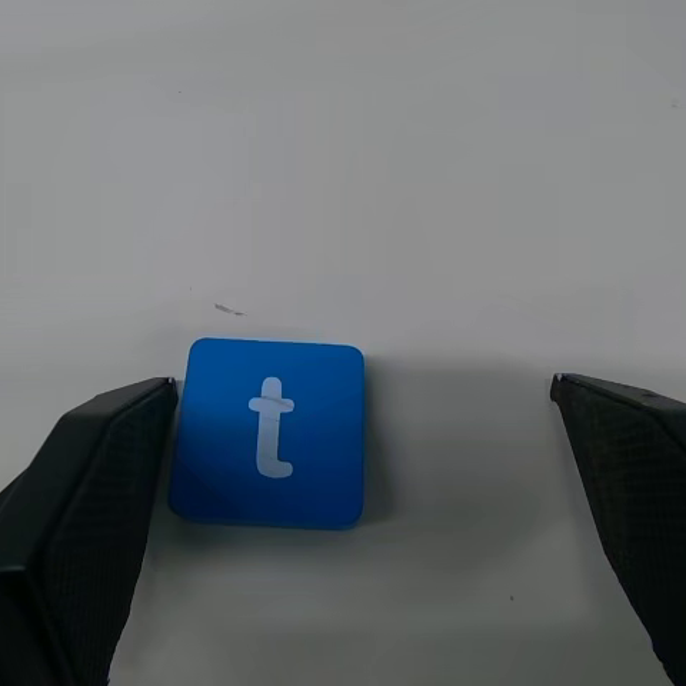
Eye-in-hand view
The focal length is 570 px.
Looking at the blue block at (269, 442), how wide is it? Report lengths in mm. 31 mm
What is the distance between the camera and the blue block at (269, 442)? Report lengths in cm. 9.5 cm
